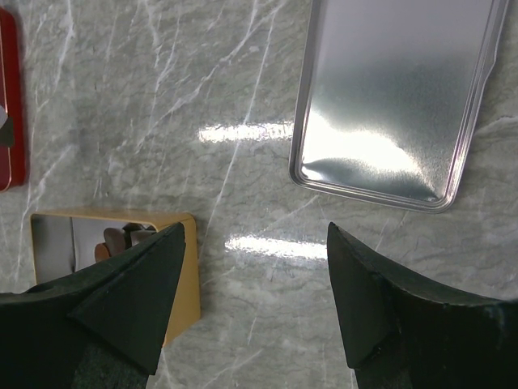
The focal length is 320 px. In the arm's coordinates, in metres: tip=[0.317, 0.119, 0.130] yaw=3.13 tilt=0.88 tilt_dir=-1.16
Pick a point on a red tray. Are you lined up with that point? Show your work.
Red tray: at (11, 157)
Spot straight below the gripper: (325, 203)
Error right in the picture: about -0.408 m
Error up in the picture: about 0.039 m
Picture right, in the arm's axes = (cos(yaw), sin(yaw)) = (cos(3.13), sin(3.13)) = (-1.000, 0.012)
Picture up, in the arm's axes = (-sin(yaw), cos(yaw)) = (-0.012, -1.000)
Move = error right * picture right + error up * picture up = -0.408 * (-1.000, 0.012) + 0.039 * (-0.012, -1.000) = (0.408, -0.044) m
New position = tip + move = (0.317, 0.119) + (0.408, -0.044) = (0.725, 0.075) m
Length of the move = sqrt(0.408^2 + (-0.044)^2) = 0.410 m
Lined up (within 0.02 m)? 0.410 >= 0.02, so no
